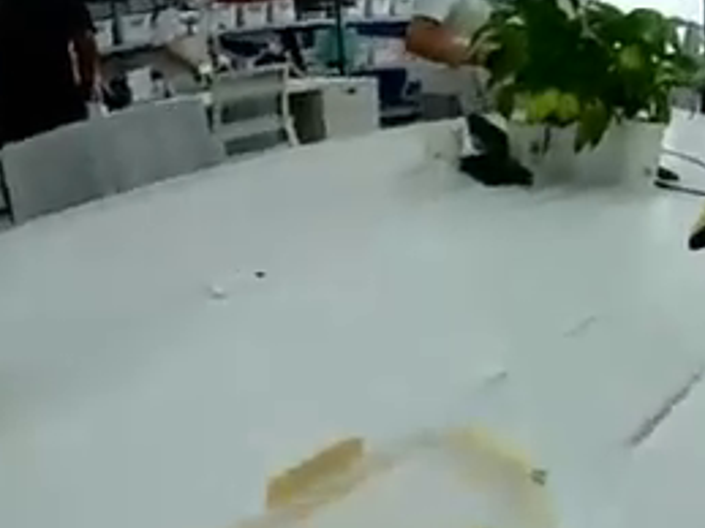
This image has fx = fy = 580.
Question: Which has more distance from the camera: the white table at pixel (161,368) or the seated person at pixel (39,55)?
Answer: the seated person

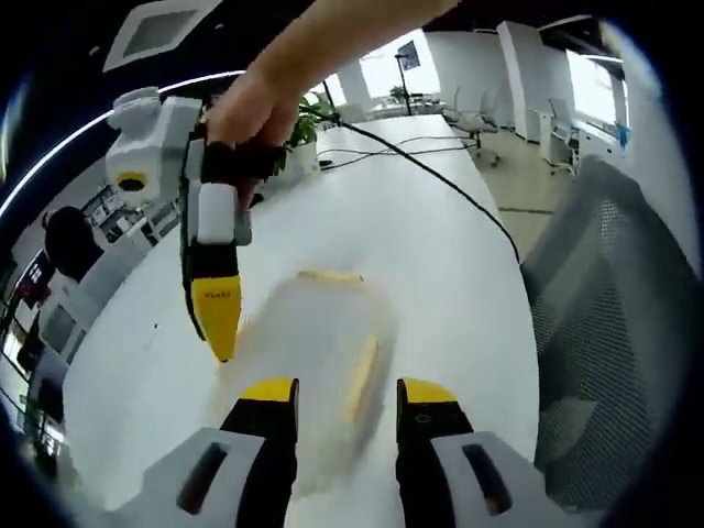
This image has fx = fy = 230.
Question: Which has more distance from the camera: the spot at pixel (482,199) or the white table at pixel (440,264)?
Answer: the spot at pixel (482,199)

